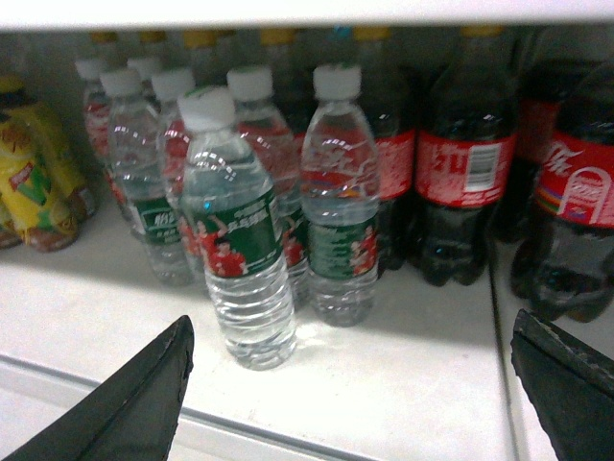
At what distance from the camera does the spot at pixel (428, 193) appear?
340mm
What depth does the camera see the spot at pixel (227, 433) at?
292mm
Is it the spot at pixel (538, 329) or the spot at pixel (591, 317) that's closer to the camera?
the spot at pixel (538, 329)
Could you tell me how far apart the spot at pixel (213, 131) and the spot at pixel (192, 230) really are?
66mm
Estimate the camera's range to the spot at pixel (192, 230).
255mm
